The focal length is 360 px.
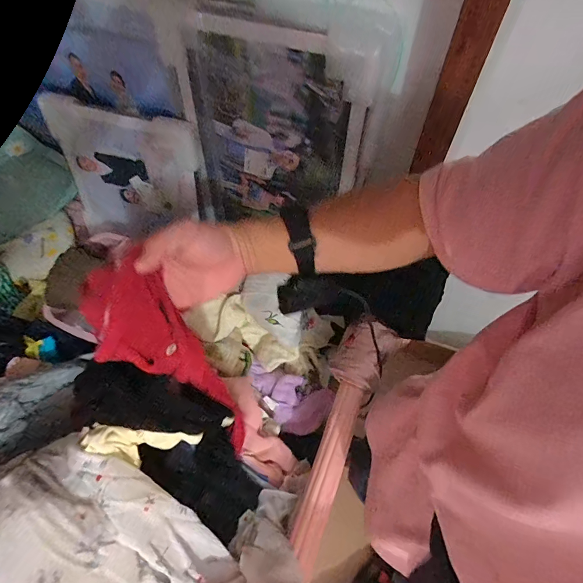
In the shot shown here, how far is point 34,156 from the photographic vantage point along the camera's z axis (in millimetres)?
1060

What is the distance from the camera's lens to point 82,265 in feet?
2.540

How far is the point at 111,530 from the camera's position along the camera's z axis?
432mm

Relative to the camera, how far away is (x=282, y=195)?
0.821 meters

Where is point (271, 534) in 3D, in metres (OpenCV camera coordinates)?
(-0.030, 0.362, 0.538)

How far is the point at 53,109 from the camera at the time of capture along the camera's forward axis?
860 millimetres

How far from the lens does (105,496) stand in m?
0.425

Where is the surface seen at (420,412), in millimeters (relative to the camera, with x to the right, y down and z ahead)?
(153, 143, 429)

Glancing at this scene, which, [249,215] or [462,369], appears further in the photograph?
[249,215]

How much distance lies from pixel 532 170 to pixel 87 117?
36.90 inches

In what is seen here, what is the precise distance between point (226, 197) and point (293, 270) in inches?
22.58

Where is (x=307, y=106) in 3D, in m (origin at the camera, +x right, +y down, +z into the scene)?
(0.029, -0.340, 0.667)

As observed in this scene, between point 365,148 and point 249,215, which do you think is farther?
point 249,215

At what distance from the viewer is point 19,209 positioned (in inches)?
42.40

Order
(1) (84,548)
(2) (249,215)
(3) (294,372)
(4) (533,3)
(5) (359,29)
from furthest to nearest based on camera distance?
(2) (249,215), (3) (294,372), (5) (359,29), (1) (84,548), (4) (533,3)

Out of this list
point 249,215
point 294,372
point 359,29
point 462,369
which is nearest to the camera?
point 462,369

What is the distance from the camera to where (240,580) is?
1.575 feet

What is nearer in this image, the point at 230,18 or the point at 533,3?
the point at 533,3

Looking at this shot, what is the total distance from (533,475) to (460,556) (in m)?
0.126

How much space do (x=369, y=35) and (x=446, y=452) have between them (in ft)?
1.947

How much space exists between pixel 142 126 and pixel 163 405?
62.0cm

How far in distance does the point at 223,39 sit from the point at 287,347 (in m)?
0.594

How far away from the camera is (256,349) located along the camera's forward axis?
2.640 feet
